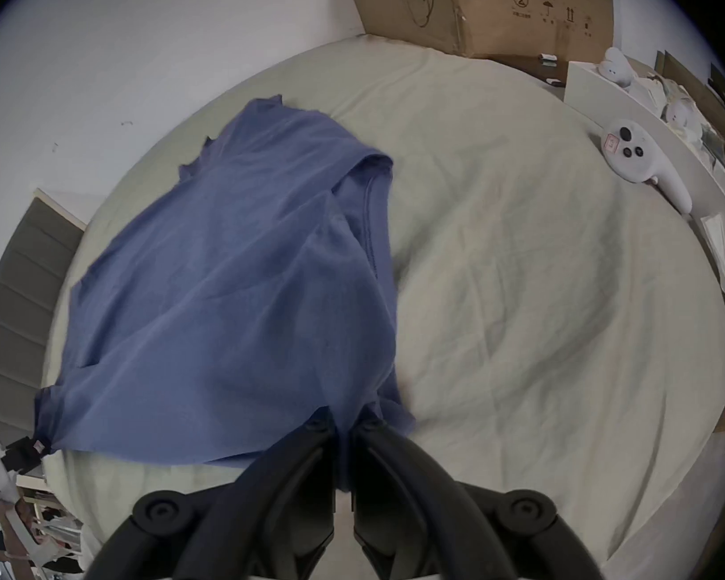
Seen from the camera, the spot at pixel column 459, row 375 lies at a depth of 4 inches.
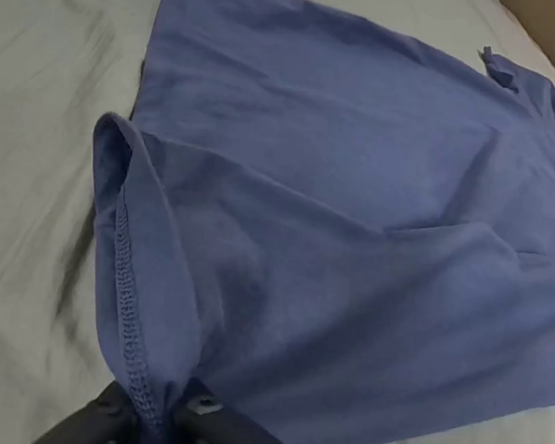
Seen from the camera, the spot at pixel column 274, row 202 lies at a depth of 8 inches.
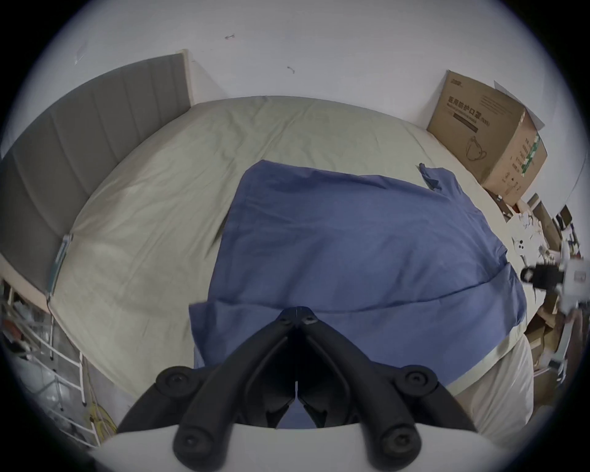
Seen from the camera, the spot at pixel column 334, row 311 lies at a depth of 7 inches.
